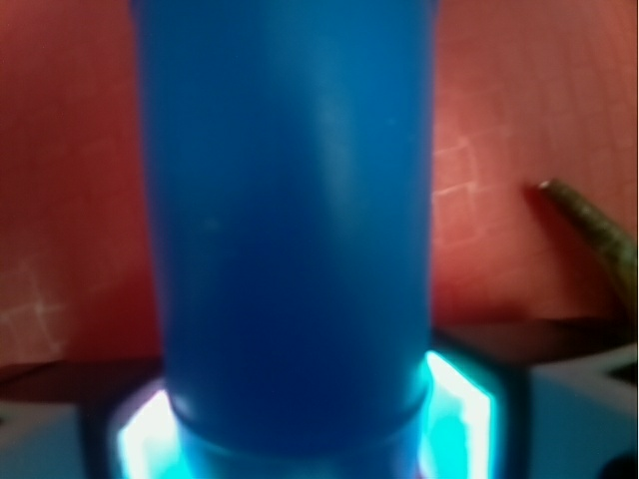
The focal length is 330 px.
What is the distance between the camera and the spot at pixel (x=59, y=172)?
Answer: 58 mm
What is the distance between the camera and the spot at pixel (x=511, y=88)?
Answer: 61 mm
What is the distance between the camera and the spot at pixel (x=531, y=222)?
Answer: 65 mm
